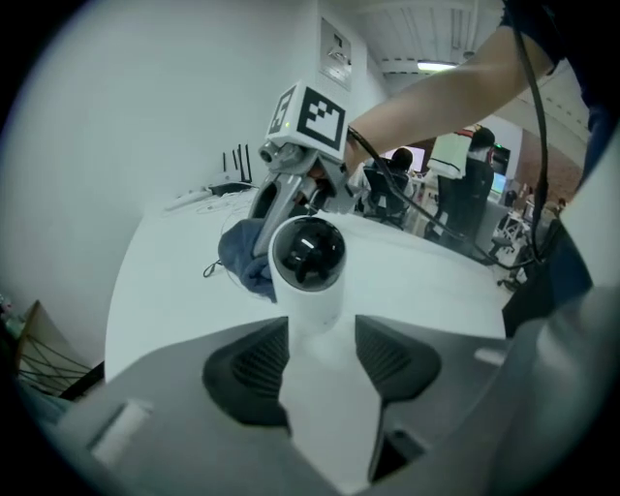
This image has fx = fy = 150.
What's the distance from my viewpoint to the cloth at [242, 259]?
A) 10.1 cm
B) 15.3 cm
B)
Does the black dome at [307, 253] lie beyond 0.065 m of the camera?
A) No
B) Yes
B)
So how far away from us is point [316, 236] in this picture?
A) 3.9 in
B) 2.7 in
A)
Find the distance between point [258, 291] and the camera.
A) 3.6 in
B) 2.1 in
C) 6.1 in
C)
